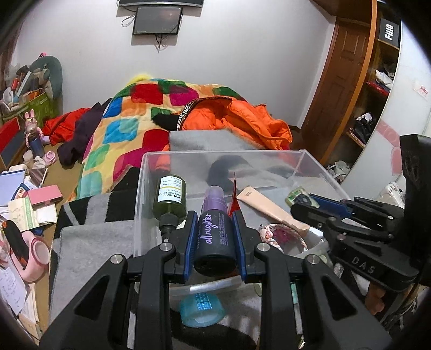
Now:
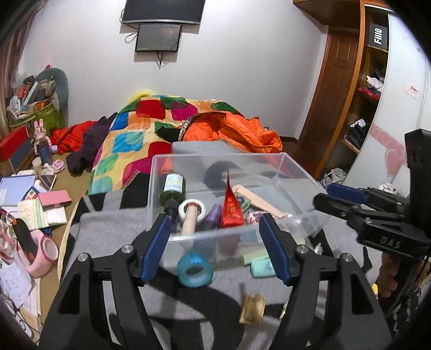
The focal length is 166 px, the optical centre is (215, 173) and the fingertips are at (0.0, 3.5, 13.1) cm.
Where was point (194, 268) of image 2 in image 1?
[201, 311]
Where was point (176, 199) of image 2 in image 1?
[175, 212]
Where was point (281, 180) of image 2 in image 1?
[297, 180]
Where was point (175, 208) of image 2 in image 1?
[174, 225]
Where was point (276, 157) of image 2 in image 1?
[293, 154]
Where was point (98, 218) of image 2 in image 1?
[80, 234]
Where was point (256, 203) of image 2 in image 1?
[271, 212]
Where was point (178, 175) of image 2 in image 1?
[176, 178]
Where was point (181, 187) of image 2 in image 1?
[180, 194]
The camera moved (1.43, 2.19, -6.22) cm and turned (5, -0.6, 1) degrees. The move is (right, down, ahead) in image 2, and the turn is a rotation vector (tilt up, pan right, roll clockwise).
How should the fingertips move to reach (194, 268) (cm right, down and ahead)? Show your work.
Same point in image 1: (201, 311)
Lens distortion: too large to triangulate
Depth: about 16.4 cm
Right of the camera: about -2.4 cm
Down from the camera: about 10.7 cm
From the fingertips = (right, down, depth) - fingertips = (-2.4, 10.7, 16.4) - (0.0, 3.5, 13.1) = (-2.4, 7.2, 3.3) cm
Between the fingers? no
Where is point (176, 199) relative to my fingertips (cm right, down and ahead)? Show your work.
Same point in image 1: (175, 212)
Lens distortion: small
Corrected for the turn = (175, 212) rotated by (-5, 0.6, -1) degrees = (177, 228)
Parallax in y = 228 - 199 = 29 px
Pixels from centre = 228 - 173 = 55 px
Depth = (focal length * move down - pixels from centre * move ahead) / parallax = (166 * 2.19 - 55 * (-6.22)) / 29 = (363.54 - (-342.1)) / 29 = 705.64 / 29 = 24.3 cm
Right of the camera: about -5.9 cm
Down from the camera: about 3.9 cm
From the fingertips = (right, down, depth) - fingertips = (-5.9, 3.9, 24.3) - (0.0, 3.5, 13.1) = (-5.9, 0.4, 11.2) cm
Between the fingers? no
